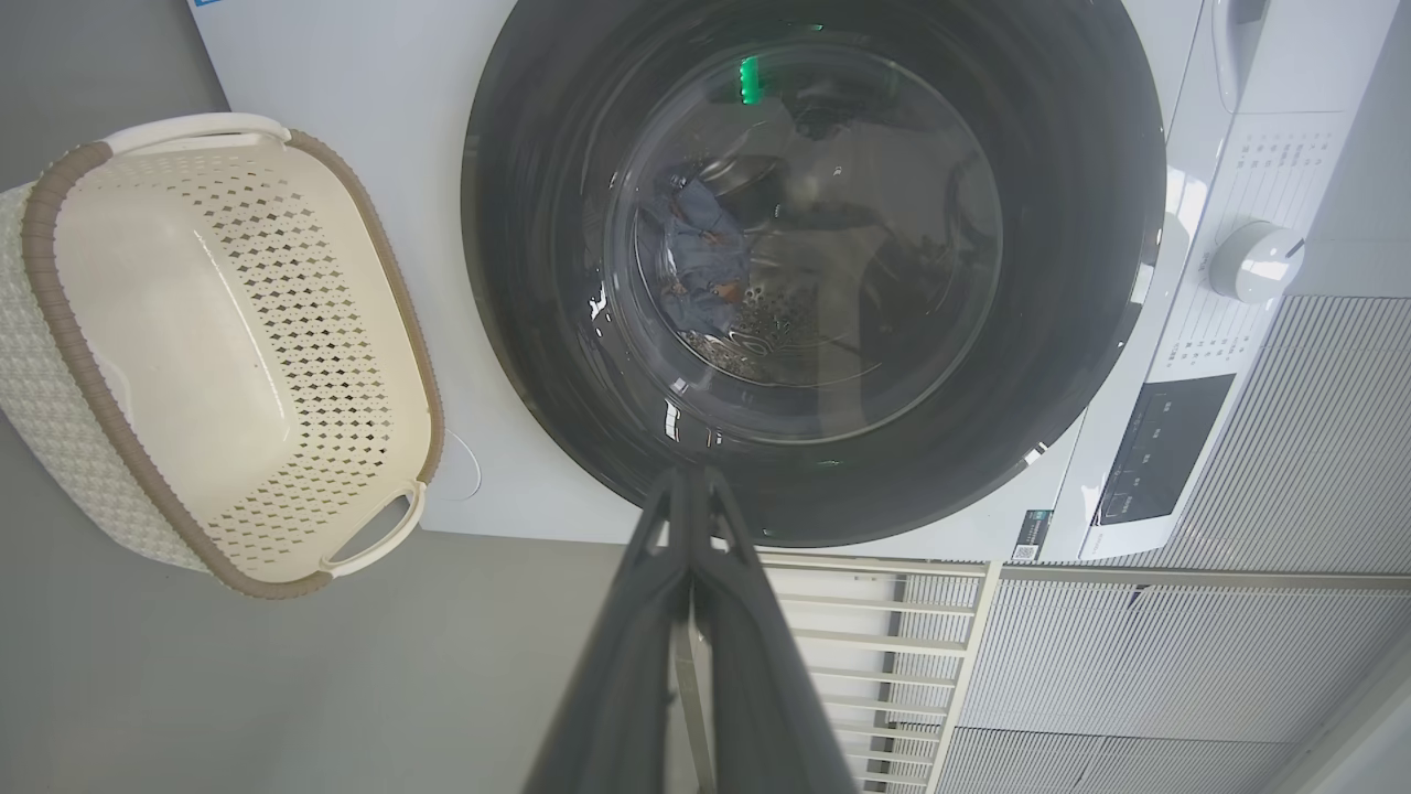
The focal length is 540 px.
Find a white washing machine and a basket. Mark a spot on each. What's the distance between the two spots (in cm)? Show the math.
White washing machine: at (800, 216), depth ≈ 40.2 cm
Basket: at (223, 406), depth ≈ 41.0 cm
Difference in the image plane ≈ 47.6 cm
Depth difference = 41.0 - 40.2 = 0.8 cm
Total distance = √(difference in the image plane² + depth difference²) = √(47.6² + 0.8²) = 47.6 cm
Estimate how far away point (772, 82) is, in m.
0.352
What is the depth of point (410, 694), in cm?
59.7
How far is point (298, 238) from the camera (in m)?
0.397
